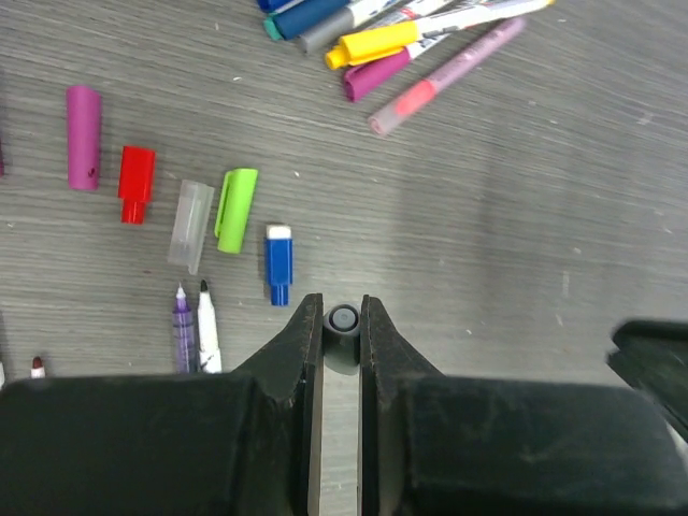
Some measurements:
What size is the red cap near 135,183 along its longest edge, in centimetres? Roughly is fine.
Maybe 3 centimetres.
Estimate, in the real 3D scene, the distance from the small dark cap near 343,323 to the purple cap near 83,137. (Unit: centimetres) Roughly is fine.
Just about 14 centimetres.
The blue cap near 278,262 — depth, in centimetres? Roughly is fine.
The depth is 21 centimetres.
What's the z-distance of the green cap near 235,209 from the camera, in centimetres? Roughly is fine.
About 20 centimetres from the camera.
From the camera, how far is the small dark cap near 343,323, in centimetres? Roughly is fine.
Close to 13 centimetres.
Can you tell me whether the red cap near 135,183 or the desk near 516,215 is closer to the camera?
It looks like the red cap is nearer.
